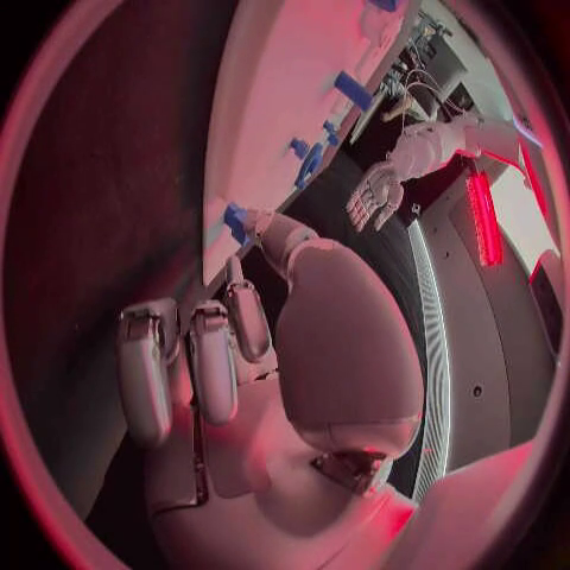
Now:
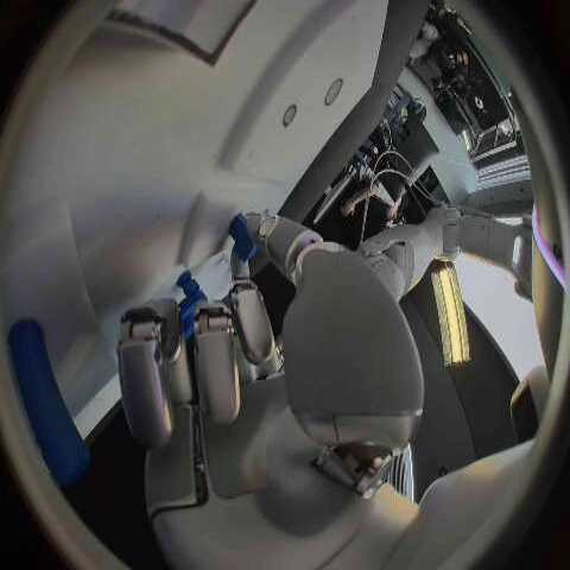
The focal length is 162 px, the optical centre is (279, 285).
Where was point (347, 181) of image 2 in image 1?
[380, 97]
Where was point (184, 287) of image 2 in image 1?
[328, 126]
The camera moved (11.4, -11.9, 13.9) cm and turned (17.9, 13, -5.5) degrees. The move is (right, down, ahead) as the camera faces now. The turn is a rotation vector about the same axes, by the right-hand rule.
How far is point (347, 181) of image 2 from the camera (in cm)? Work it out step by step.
Match in image 1: (380, 97)
Lens distortion: too large to triangulate
Estimated depth ~ 127.1 cm
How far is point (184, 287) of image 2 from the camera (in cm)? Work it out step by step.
Match in image 1: (328, 126)
Lens distortion: too large to triangulate
Estimated depth ~ 11.7 cm
